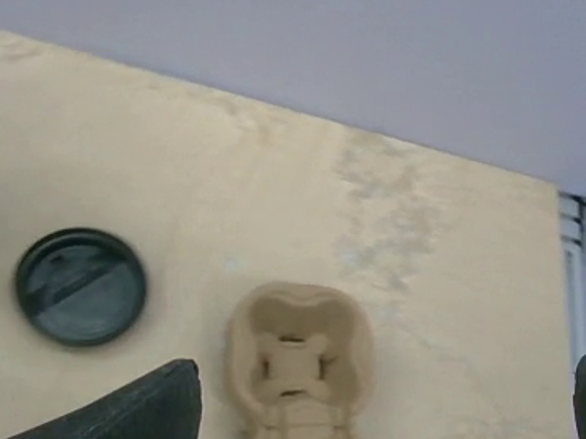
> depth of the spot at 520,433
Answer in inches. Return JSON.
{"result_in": 21.3}
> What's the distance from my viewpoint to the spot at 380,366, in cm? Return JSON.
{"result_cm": 54.7}
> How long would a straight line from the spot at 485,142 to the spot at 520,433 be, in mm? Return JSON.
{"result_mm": 298}
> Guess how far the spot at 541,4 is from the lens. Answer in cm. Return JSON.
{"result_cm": 51.0}
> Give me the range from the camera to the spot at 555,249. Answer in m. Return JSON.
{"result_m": 0.653}
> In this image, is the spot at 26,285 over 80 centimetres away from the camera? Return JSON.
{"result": false}
